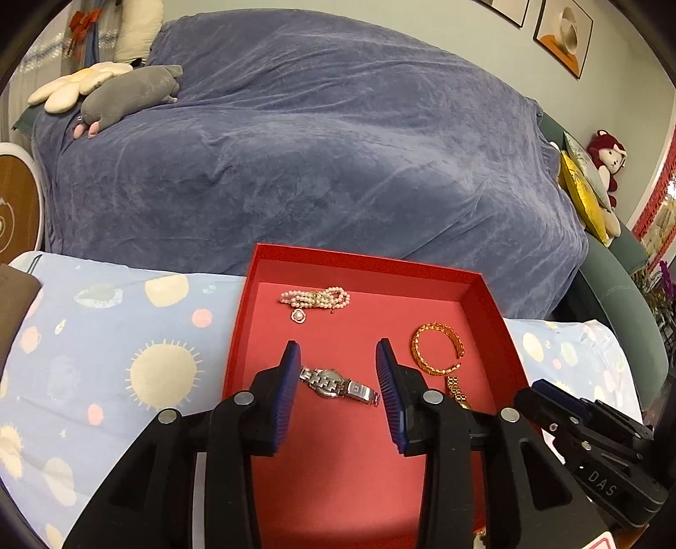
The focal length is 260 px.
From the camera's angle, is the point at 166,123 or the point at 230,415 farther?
the point at 166,123

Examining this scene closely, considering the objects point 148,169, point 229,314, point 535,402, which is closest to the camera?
point 535,402

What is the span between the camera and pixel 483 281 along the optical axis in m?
0.260

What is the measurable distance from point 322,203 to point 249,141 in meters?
0.245

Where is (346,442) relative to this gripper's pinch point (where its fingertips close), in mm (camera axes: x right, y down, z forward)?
(6, 85, 41)

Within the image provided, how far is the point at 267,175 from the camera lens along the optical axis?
0.565 metres

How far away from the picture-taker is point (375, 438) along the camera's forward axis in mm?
178

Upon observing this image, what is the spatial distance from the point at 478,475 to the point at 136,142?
3.048 feet

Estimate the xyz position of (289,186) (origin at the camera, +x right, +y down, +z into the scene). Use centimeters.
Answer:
(-12.0, -23.2, 58.7)

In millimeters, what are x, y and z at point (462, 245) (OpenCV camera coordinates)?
(359, -112, 699)

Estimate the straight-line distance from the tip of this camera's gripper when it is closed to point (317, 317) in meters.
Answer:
0.114

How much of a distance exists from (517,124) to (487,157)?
17.19 inches

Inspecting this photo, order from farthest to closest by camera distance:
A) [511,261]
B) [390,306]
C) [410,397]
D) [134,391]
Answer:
[511,261]
[390,306]
[134,391]
[410,397]

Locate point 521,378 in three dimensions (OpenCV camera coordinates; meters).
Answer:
(0.165, 0.086, 0.184)

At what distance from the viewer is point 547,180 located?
2.875ft

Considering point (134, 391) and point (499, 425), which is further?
point (134, 391)

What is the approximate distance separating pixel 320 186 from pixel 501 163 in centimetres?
80.5

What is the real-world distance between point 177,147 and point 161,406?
62.8 centimetres

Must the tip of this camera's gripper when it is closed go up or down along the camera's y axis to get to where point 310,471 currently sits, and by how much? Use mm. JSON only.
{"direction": "down", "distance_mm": 98}

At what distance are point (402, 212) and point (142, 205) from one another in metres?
0.717

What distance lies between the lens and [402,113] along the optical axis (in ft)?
2.620

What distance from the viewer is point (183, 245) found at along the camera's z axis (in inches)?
25.60

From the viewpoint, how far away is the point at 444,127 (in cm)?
84.3

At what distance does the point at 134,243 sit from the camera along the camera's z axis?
61.5 cm

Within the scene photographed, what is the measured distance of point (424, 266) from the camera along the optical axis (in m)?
0.255

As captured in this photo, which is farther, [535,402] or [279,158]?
[279,158]

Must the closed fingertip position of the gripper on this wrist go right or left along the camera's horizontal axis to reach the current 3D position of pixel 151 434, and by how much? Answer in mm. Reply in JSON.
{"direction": "left", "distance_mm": 56}
